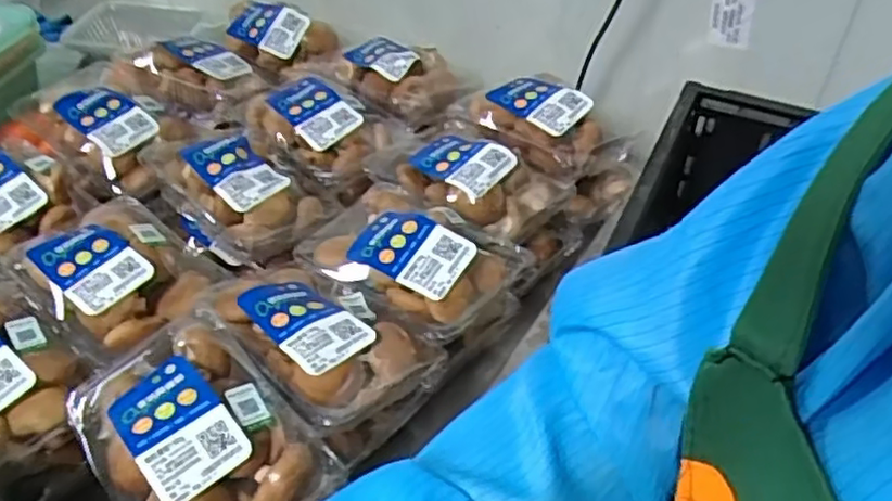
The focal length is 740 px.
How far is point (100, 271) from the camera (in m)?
0.618
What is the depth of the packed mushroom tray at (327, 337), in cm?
57.8
